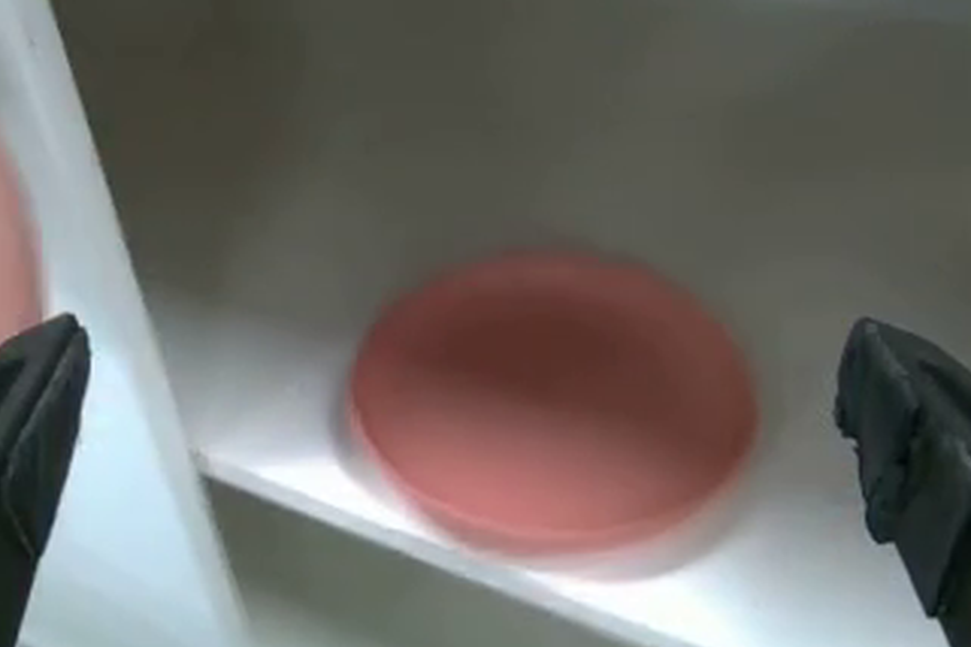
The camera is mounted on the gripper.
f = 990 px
Prompt: Teleop here, how wide is the red dish so I can set the jaws? Roughly is fine.
Response: About 160 millimeters

